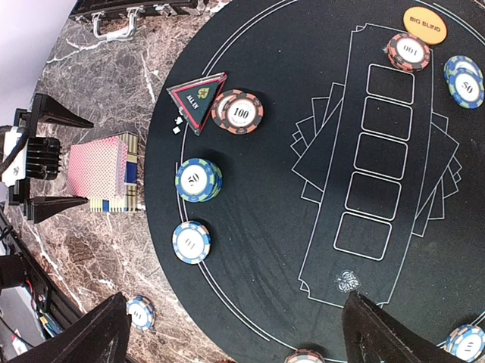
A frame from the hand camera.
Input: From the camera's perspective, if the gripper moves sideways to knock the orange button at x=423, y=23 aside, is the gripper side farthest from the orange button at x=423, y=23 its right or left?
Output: Left.
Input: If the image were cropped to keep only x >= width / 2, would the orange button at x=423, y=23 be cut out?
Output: No.
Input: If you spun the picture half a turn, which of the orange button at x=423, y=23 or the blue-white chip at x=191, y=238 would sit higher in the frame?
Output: The blue-white chip.
